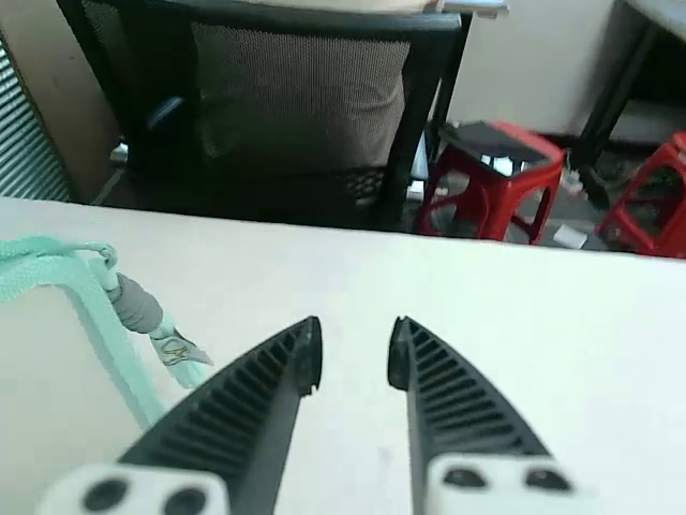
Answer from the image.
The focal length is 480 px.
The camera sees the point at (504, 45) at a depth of 172 cm.
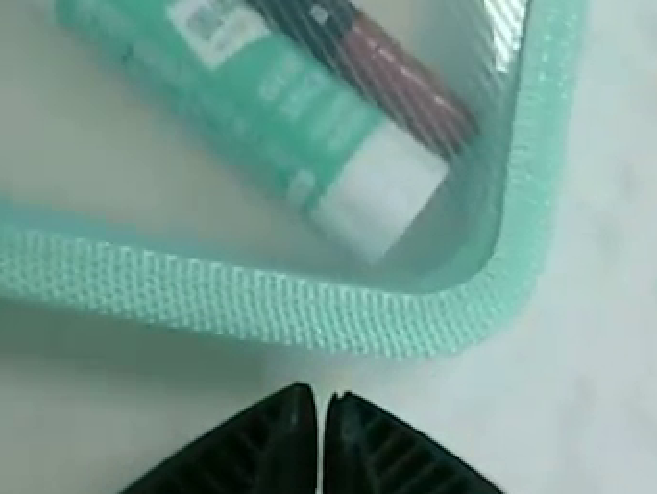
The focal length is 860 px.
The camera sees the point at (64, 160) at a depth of 17 cm.
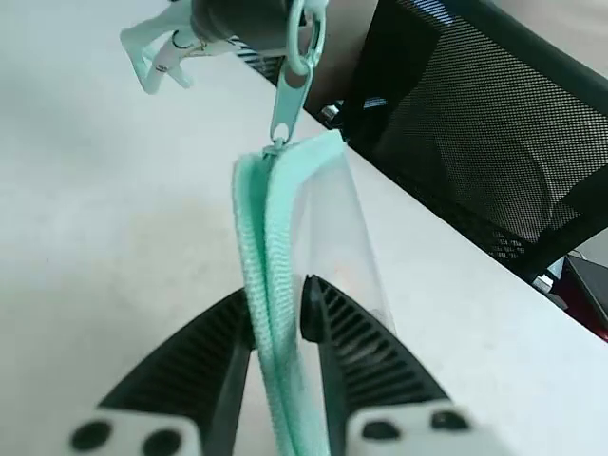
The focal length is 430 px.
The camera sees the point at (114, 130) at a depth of 35 cm.
